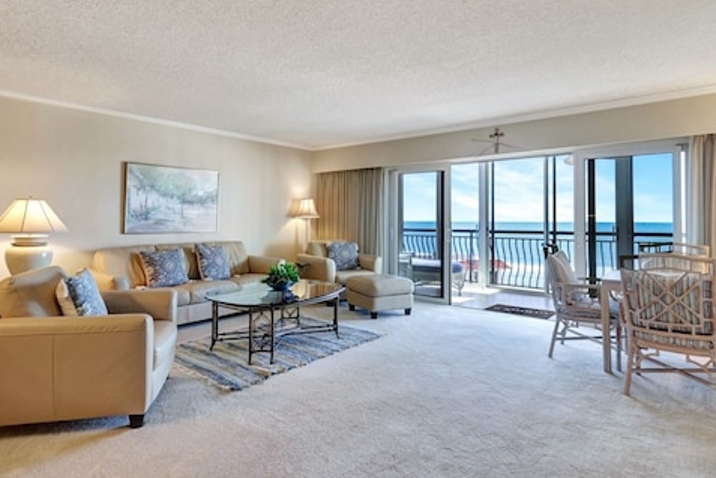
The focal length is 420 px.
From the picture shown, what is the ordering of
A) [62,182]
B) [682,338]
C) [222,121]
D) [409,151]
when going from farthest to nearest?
1. [409,151]
2. [222,121]
3. [62,182]
4. [682,338]

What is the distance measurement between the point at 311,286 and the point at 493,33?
287 cm

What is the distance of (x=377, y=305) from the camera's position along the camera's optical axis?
17.0 feet

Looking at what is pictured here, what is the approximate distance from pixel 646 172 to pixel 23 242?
630 cm

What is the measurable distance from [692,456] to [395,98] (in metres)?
3.61

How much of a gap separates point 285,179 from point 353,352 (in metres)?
3.79

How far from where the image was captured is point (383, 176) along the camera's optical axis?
6.62 meters

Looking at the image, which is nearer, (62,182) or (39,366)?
(39,366)

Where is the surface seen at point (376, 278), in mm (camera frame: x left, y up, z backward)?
(-213, -502, -5325)

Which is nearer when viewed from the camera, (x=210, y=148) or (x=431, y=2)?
(x=431, y=2)

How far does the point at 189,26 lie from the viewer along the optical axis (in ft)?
8.89

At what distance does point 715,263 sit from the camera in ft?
9.01

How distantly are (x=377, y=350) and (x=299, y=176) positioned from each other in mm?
4001

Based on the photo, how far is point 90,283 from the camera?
9.05ft

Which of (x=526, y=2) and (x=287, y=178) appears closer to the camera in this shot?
(x=526, y=2)

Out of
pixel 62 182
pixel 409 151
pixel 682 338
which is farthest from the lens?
pixel 409 151

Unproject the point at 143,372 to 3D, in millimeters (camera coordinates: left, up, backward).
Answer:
(1228, -757, -2332)

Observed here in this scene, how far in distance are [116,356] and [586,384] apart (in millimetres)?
3183

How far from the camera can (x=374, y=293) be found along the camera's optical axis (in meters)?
5.16

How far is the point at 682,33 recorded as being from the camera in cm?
302

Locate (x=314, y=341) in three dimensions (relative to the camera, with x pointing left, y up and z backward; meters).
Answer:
(0.43, -1.00, -4.08)

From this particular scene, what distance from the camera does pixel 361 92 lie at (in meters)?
4.17

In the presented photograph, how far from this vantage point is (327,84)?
392cm
